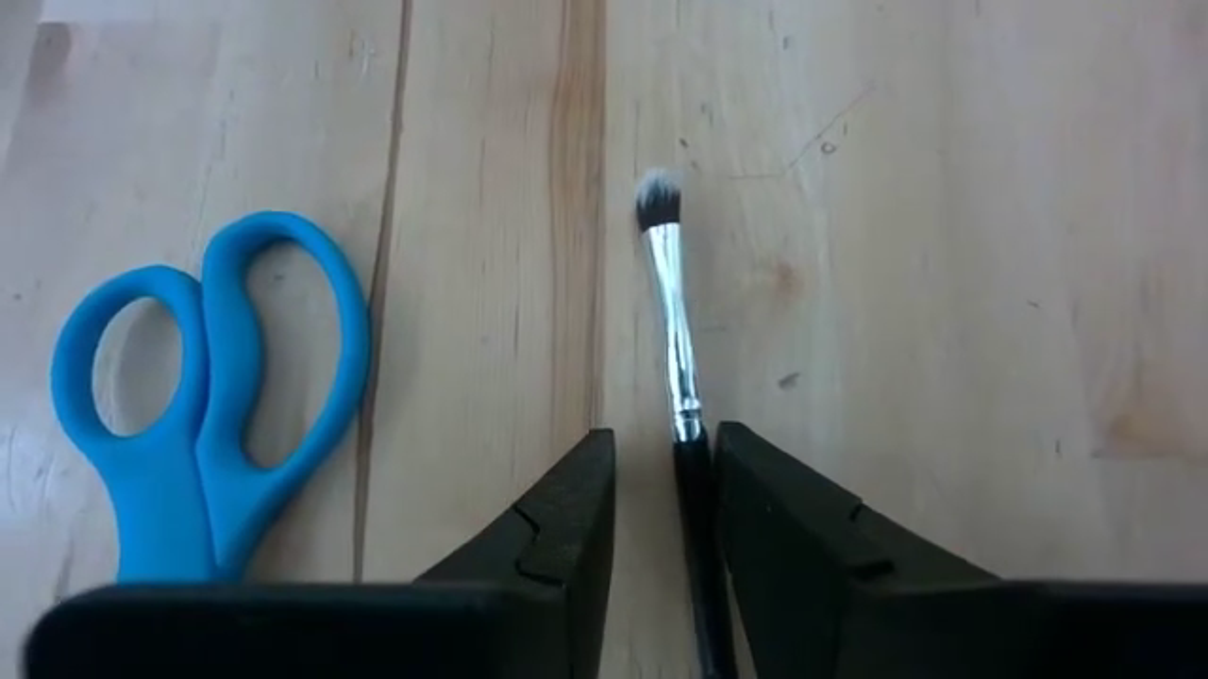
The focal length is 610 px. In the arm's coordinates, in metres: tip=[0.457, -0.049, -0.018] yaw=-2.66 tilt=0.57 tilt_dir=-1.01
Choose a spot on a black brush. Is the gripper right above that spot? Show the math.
Black brush: pixel (665, 300)
Where the gripper would land: (665, 451)
Offset right in the image ≈ 0.001 m
Offset up in the image ≈ 0.028 m
Image right, in the arm's axes = (cos(yaw), sin(yaw)) = (cos(-2.66), sin(-2.66)) = (-0.886, -0.463)
Image up, in the arm's axes = (-sin(yaw), cos(yaw)) = (0.463, -0.886)
Move = offset right · image right + offset up · image up = 0.001 · (-0.886, -0.463) + 0.028 · (0.463, -0.886) = (0.012, -0.025) m
Goal = tip + move = (0.457, -0.049) + (0.012, -0.025) = (0.469, -0.074) m
Distance to move = √(0.012² + (-0.025)²) = 0.028 m
Lined up (within 0.02 m)? 0.028 ≥ 0.02, so no
